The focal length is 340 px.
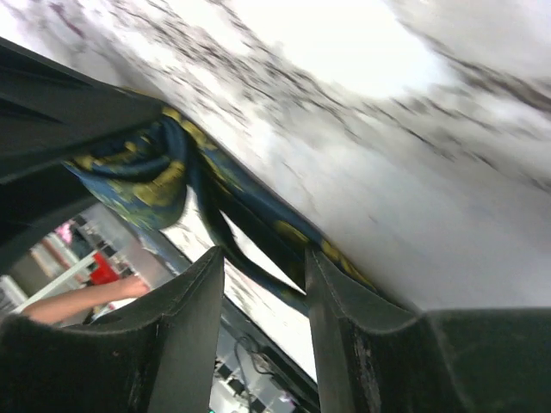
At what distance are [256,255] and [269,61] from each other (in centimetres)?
12.9

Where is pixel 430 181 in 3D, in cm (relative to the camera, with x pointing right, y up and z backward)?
(3.9, 0.7, -8.7)

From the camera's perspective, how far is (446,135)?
3.00 inches

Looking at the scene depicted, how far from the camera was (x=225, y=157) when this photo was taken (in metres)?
0.15

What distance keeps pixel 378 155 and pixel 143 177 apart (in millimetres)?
95

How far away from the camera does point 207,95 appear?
5.19 inches

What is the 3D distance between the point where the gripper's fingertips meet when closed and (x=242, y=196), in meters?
0.03

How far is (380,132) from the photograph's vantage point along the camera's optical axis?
8.8 centimetres

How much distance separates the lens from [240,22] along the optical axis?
96 mm

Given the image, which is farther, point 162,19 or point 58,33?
point 58,33

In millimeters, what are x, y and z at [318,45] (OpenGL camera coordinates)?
(10, 41, -84)

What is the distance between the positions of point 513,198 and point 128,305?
0.312ft

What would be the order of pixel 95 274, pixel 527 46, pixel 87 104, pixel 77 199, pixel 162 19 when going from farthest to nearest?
pixel 95 274, pixel 77 199, pixel 87 104, pixel 162 19, pixel 527 46

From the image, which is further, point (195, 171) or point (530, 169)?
point (195, 171)

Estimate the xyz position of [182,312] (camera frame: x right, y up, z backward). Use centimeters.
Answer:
(-2.3, -2.5, -8.1)

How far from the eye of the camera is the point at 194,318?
3.56 inches

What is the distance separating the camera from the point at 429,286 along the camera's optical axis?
0.376 ft

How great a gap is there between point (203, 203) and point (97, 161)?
0.163ft

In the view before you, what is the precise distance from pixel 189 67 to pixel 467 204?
0.11 metres

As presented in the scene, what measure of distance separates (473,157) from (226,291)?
0.911 feet

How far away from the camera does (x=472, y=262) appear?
9.5 centimetres

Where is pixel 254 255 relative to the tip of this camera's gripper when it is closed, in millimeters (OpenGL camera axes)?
(-8, -9, -58)

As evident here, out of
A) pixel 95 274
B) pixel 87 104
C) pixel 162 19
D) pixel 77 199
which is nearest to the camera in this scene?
pixel 162 19

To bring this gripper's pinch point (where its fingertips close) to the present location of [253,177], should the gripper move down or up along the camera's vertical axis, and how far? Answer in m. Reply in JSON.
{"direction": "up", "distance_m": 0.033}

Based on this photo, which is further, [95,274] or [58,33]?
[95,274]

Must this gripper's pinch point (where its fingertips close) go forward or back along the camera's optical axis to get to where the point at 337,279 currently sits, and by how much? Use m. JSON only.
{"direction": "back", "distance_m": 0.048}

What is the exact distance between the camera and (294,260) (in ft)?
0.53
